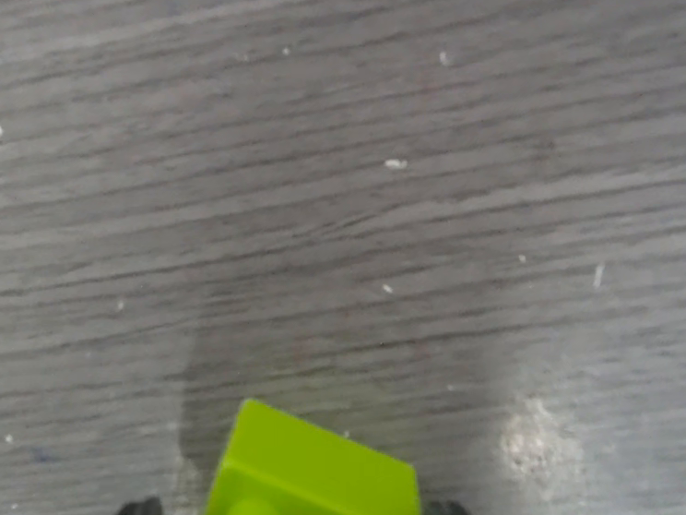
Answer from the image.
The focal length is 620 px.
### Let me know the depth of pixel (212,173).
Roughly 4.0 inches.

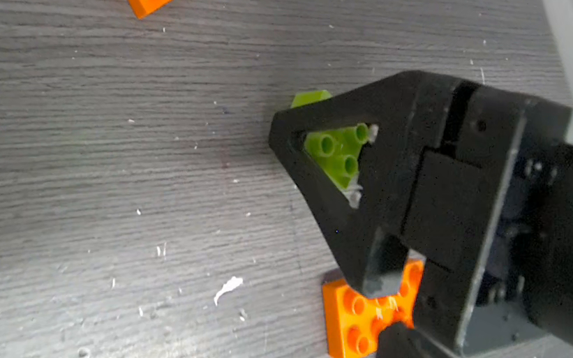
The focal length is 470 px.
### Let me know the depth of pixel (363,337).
Roughly 9.7 inches.

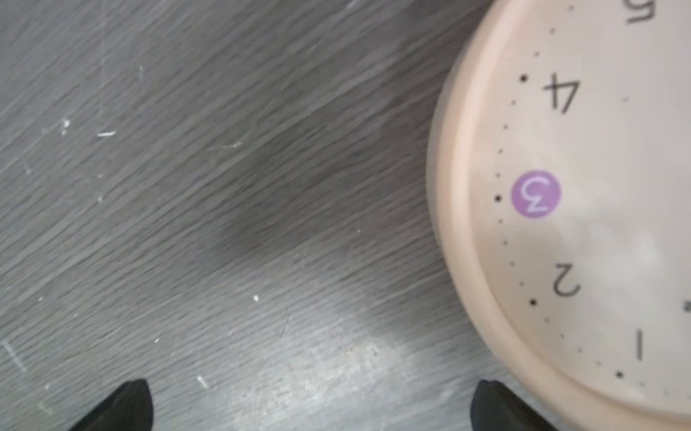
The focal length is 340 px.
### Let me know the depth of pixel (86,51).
Roughly 4.6 inches.

